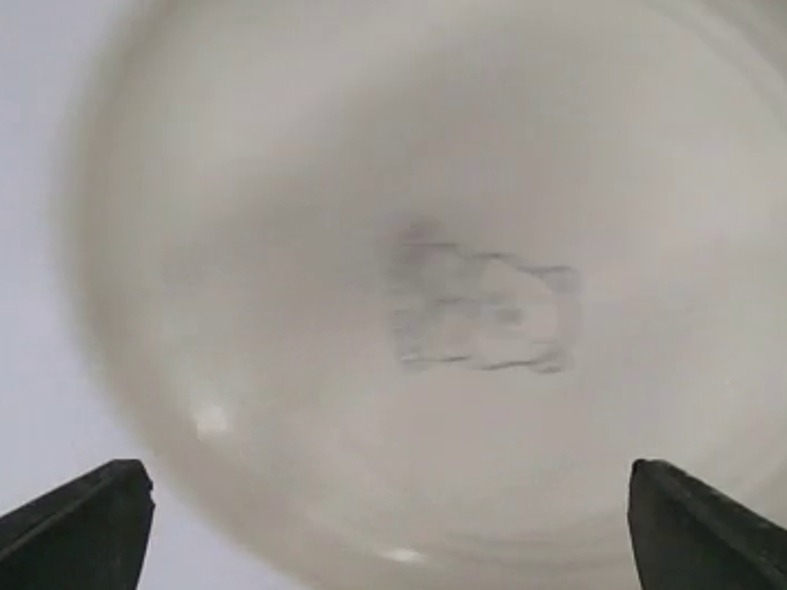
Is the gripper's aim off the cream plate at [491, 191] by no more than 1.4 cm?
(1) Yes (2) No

2

